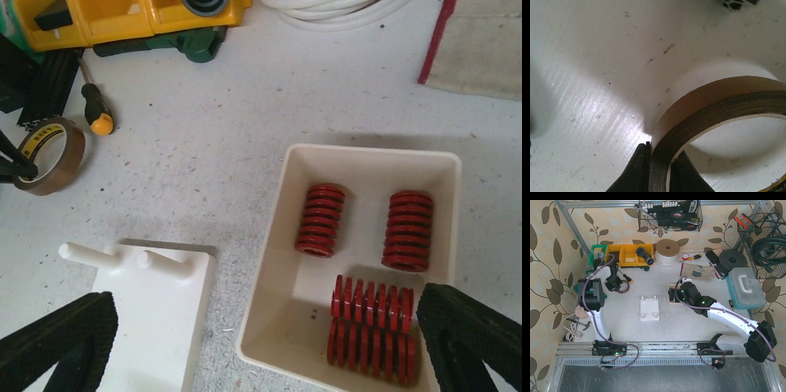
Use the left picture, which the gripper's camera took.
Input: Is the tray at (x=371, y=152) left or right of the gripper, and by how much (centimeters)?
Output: right: 7.2
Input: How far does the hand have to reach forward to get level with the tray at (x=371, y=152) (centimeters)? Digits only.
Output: 13.2
